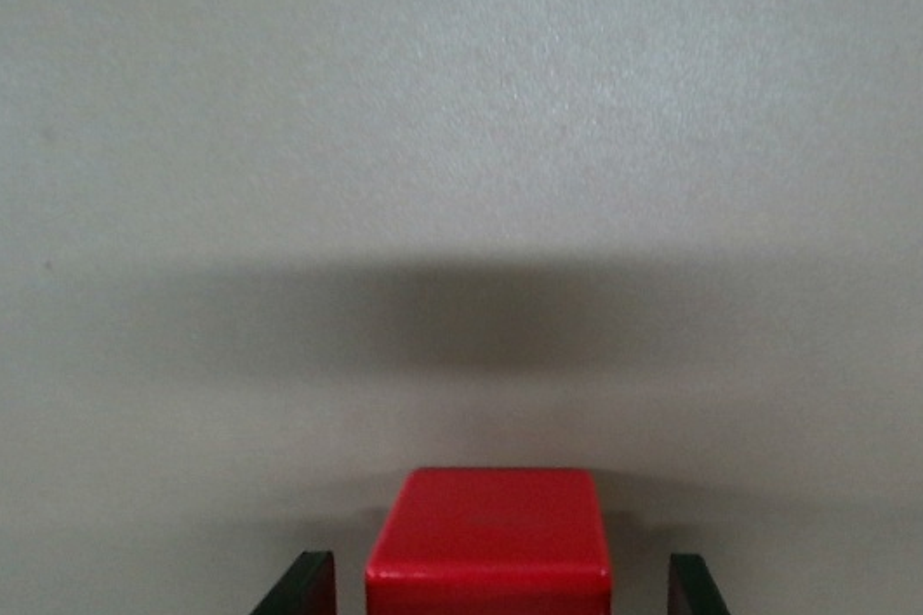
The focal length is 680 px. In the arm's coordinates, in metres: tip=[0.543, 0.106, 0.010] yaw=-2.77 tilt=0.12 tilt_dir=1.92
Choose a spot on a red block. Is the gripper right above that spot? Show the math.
Red block: at (485, 595)
Where the gripper would land: (501, 578)
Offset right in the picture ≈ -0.001 m
Offset up in the picture ≈ 0.013 m (measured parallel to the ground, though from here the point appears below the landing spot)
Picture right, in the arm's axes = (cos(yaw), sin(yaw)) = (cos(-2.77), sin(-2.77)) = (-0.932, -0.363)
Picture up, in the arm's axes = (-sin(yaw), cos(yaw)) = (0.363, -0.932)
Move = offset right × picture right + offset up × picture up = -0.001 × (-0.932, -0.363) + 0.013 × (0.363, -0.932) = (0.006, -0.012) m
Goal = tip + move = (0.543, 0.106) + (0.006, -0.012) = (0.549, 0.094) m
Length of the move = √(0.006² + (-0.012)²) = 0.013 m
Lined up (within 0.02 m)? 0.013 < 0.02, so yes
